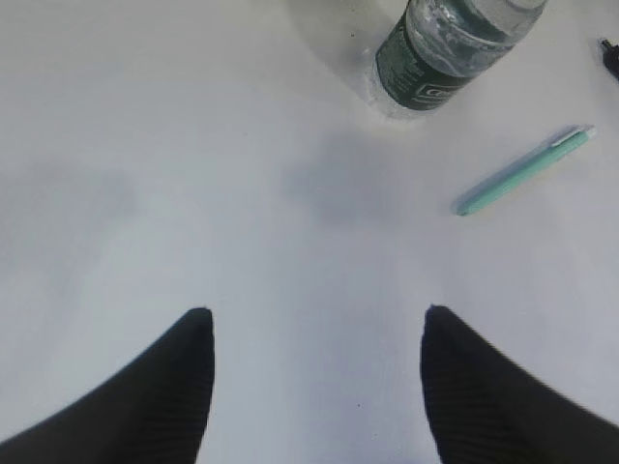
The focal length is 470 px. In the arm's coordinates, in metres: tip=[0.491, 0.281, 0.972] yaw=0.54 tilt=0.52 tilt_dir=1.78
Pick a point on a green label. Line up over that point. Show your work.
Green label: pixel (420, 87)
Spot straight below the gripper: (258, 301)
Error right in the picture: about 0.092 m
Error up in the picture: about 0.132 m
Picture right, in the arm's axes = (cos(yaw), sin(yaw)) = (cos(0.54), sin(0.54)) = (0.858, 0.514)
Picture up, in the arm's axes = (-sin(yaw), cos(yaw)) = (-0.514, 0.858)
Move = error right * picture right + error up * picture up = 0.092 * (0.858, 0.514) + 0.132 * (-0.514, 0.858) = (0.011, 0.161) m
Goal = tip + move = (0.491, 0.281) + (0.011, 0.161) = (0.502, 0.442) m
Distance to move = sqrt(0.011^2 + 0.161^2) = 0.161 m
Already lined up (within 0.02 m)? 0.161 >= 0.02, so no
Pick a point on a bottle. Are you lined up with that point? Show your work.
Bottle: pixel (443, 43)
Spot straight below the gripper: (258, 301)
Error right in the picture: about 0.087 m
Error up in the picture: about 0.140 m
Picture right, in the arm's axes = (cos(yaw), sin(yaw)) = (cos(0.54), sin(0.54)) = (0.858, 0.514)
Picture up, in the arm's axes = (-sin(yaw), cos(yaw)) = (-0.514, 0.858)
Move = error right * picture right + error up * picture up = 0.087 * (0.858, 0.514) + 0.140 * (-0.514, 0.858) = (0.003, 0.165) m
Goal = tip + move = (0.491, 0.281) + (0.003, 0.165) = (0.494, 0.446) m
Distance to move = sqrt(0.003^2 + 0.165^2) = 0.165 m
Lined up (within 0.02 m)? 0.165 >= 0.02, so no
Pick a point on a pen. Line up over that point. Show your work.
Pen: pixel (566, 144)
Spot straight below the gripper: (258, 301)
Error right in the picture: about 0.227 m
Error up in the picture: about 0.118 m
Picture right, in the arm's axes = (cos(yaw), sin(yaw)) = (cos(0.54), sin(0.54)) = (0.858, 0.514)
Picture up, in the arm's axes = (-sin(yaw), cos(yaw)) = (-0.514, 0.858)
Move = error right * picture right + error up * picture up = 0.227 * (0.858, 0.514) + 0.118 * (-0.514, 0.858) = (0.134, 0.218) m
Goal = tip + move = (0.491, 0.281) + (0.134, 0.218) = (0.625, 0.499) m
Distance to move = sqrt(0.134^2 + 0.218^2) = 0.256 m
Already lined up (within 0.02 m)? 0.256 >= 0.02, so no
